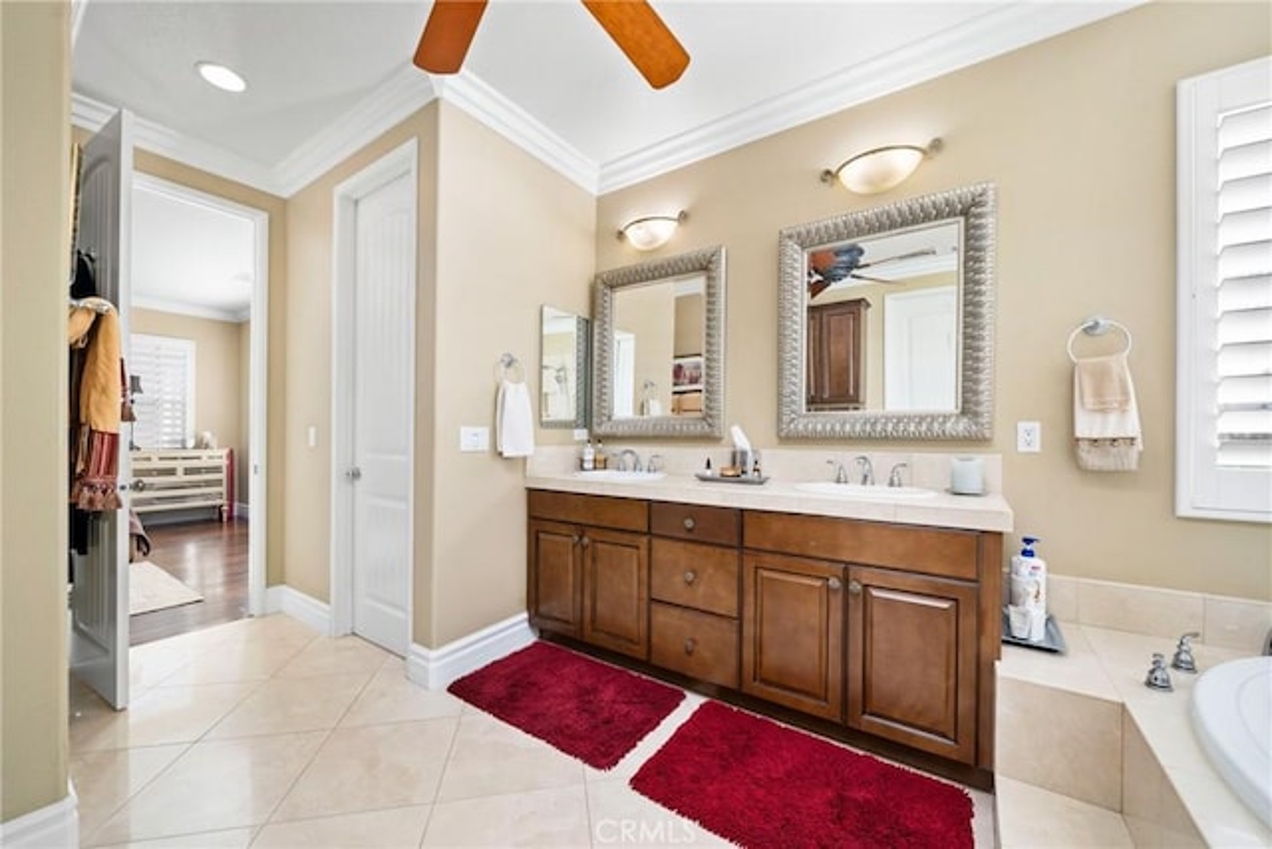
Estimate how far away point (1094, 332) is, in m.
1.676
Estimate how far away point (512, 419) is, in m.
2.369
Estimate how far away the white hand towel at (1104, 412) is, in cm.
161.5
